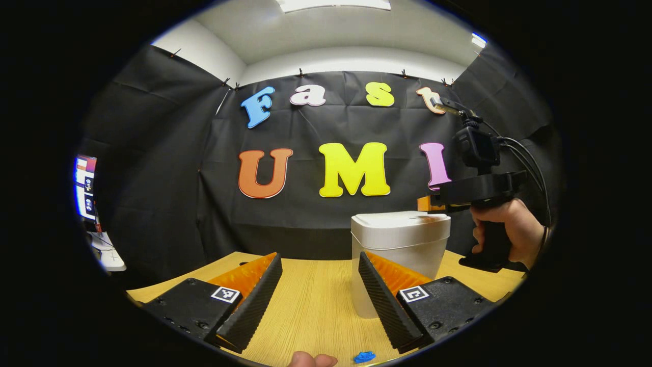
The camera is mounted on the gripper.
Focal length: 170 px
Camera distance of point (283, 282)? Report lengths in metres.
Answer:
0.448 metres.
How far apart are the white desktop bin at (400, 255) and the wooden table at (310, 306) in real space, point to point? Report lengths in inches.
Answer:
11.6 inches.
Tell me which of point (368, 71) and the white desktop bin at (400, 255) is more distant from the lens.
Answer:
Point (368, 71).
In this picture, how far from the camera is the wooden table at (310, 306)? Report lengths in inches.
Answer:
12.6 inches.
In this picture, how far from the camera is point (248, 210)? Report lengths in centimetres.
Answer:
74.1 centimetres.
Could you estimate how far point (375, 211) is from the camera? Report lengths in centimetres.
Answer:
73.3 centimetres.
